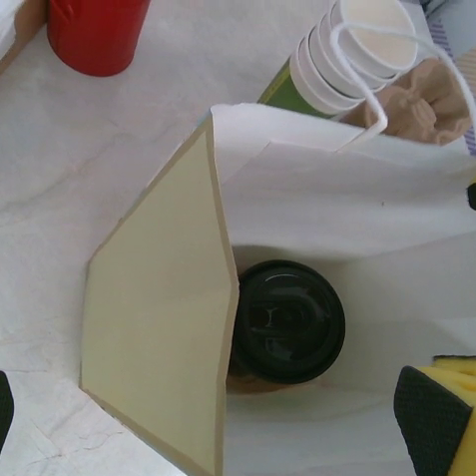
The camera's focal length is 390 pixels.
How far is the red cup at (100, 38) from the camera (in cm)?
38.6
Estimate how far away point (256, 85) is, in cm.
49.5
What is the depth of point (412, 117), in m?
0.471
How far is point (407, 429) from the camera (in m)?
0.088
